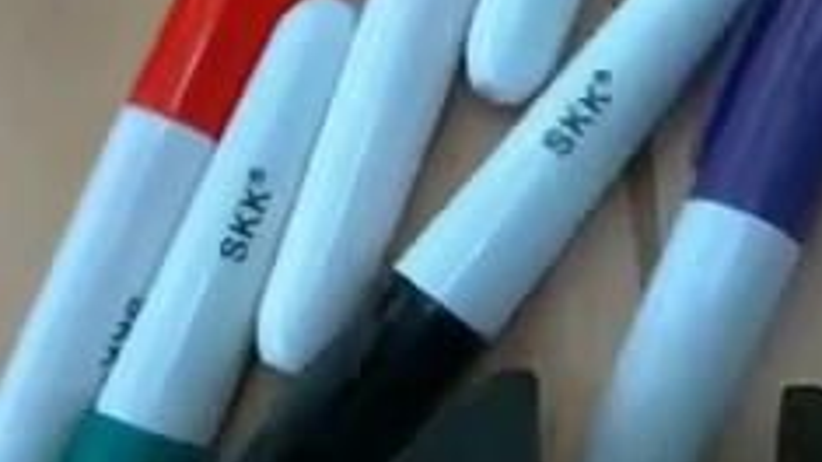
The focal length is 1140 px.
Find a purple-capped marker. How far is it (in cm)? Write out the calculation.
Location: (809, 50)
Edges: (651, 284), (765, 329)
Span in the image = √((765 − 651)² + (329 − 284)²) = 123 px
Physical span ≈ 1.1 cm
Distance from the camera = focal length × physical span / span in the image = 1140 × 1.1 / 123 = 10.2 cm
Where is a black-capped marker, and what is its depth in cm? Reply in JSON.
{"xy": [341, 407], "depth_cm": 11.0}
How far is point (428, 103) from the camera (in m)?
0.119
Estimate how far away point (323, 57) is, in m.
0.121
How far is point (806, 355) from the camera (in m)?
0.110
